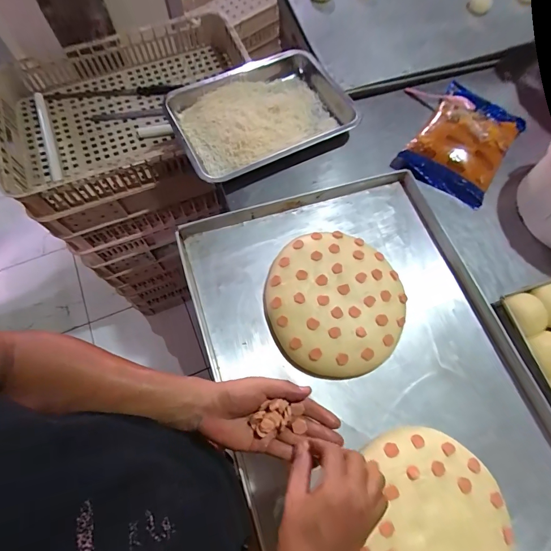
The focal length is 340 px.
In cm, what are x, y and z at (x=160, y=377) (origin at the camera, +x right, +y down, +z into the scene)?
(-13.7, 12.2, 40.9)

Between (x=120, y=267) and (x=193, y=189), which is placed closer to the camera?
(x=193, y=189)

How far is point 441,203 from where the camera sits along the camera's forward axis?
659 millimetres

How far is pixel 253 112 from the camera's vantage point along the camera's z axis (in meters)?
0.739

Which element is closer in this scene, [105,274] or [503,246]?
[503,246]

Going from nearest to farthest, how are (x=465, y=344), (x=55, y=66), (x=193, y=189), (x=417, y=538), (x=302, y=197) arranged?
(x=417, y=538), (x=465, y=344), (x=302, y=197), (x=193, y=189), (x=55, y=66)

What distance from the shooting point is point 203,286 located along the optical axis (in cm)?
57.3

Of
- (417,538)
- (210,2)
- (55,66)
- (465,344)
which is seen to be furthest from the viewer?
(210,2)

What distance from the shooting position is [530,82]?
0.810 meters

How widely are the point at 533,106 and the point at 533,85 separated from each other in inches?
2.05

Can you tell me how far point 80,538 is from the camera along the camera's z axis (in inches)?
8.07

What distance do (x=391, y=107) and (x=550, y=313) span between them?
529 mm

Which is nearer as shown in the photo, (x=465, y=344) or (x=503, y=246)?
(x=465, y=344)

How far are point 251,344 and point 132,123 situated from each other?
691mm

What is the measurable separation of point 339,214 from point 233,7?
2061mm

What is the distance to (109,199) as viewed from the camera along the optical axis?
0.789m

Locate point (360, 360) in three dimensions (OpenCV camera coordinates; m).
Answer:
(0.127, 0.127, 0.513)

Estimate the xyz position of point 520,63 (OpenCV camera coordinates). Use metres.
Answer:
(0.563, -0.489, 0.788)

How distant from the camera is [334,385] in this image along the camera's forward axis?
1.737 ft

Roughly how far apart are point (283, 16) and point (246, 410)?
102.8 cm

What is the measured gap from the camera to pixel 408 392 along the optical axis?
53.2 centimetres

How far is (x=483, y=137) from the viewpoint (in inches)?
25.88

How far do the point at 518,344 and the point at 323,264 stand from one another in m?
0.339
